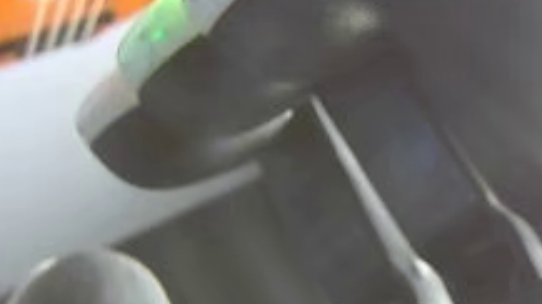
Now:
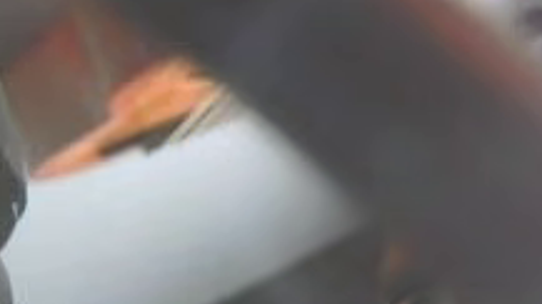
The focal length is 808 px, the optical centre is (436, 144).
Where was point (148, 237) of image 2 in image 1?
[63, 153]
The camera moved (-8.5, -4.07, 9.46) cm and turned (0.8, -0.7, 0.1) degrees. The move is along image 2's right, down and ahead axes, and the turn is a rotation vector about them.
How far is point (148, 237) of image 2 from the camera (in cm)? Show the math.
In image 1: (63, 153)
Lens distortion: small
With the camera's turn undone = (63, 153) rotated by (-0.8, 0.7, -0.1) degrees = (75, 165)
Disparity in x = 75 - 148 = -73 px
Pixels from centre = 75 - 436 = -361 px
Depth = (focal length × move right - pixels from centre × move ahead) / disparity = (808 × (-8.5) - (-361) × 9.46) / (-73) = (-6868 - (-3415.06)) / (-73) = -3452.94 / (-73) = 47.3 cm
